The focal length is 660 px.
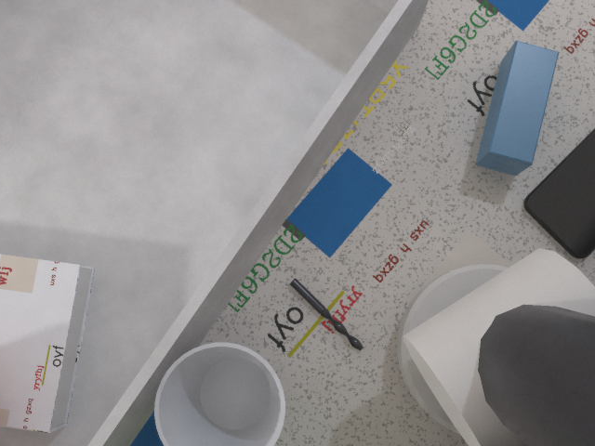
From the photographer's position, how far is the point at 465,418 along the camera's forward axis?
39.2cm

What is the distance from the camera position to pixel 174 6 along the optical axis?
1.958 ft

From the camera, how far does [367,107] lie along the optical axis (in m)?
0.582

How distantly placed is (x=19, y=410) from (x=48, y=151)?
0.214m

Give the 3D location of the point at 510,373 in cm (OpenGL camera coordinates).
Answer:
(11.3, -8.0, -34.7)

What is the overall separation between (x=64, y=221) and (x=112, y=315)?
0.090 meters

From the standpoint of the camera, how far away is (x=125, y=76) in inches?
23.23

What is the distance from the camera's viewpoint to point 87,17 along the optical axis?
1.963ft

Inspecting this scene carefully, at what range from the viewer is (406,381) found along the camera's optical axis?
1.714 feet

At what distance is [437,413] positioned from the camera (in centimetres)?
51.2

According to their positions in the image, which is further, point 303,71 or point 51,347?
point 303,71

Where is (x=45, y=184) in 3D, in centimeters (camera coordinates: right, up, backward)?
(-21.5, 3.3, -58.0)

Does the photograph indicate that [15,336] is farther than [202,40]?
No

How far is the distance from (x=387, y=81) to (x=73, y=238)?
302mm

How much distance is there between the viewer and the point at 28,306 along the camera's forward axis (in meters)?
0.531

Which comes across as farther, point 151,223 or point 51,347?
point 151,223

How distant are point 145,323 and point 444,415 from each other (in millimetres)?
255
